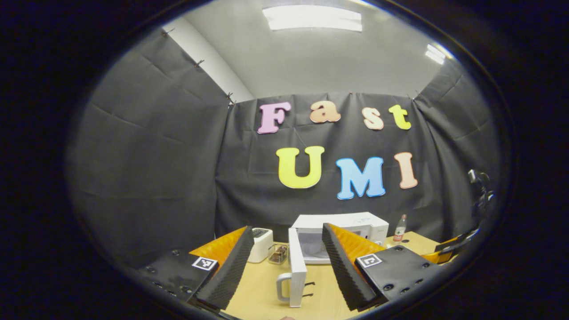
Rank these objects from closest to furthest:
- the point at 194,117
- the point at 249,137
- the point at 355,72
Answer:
the point at 194,117
the point at 249,137
the point at 355,72

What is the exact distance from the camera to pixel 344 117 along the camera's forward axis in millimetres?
1063

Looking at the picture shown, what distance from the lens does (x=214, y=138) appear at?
1072mm

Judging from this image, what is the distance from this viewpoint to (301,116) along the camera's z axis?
1153 mm

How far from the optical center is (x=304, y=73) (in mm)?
2075

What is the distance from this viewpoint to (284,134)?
1.112 metres

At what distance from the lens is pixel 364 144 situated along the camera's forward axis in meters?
0.952

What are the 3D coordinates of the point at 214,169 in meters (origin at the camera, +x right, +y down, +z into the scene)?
(-0.569, 0.067, 1.039)

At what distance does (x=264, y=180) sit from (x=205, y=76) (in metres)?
1.195

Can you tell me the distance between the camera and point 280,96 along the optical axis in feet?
4.356

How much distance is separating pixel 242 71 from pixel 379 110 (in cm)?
247.1

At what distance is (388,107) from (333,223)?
1274mm

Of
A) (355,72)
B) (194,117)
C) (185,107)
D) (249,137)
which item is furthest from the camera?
(355,72)

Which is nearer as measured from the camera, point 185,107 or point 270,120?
point 185,107

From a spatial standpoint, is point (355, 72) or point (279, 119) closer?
point (279, 119)

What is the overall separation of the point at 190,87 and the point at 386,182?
1.700 meters

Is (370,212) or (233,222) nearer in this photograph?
(370,212)

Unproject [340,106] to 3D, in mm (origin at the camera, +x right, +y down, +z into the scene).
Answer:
(492, -564, 1110)

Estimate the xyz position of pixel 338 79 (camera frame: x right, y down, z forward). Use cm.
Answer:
(97.5, -170.7, 204.9)

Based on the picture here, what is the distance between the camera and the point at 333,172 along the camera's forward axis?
93.6 cm

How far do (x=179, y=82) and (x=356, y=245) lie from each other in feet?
4.171

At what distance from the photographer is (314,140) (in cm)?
104.3

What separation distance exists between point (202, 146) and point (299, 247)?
98.4cm
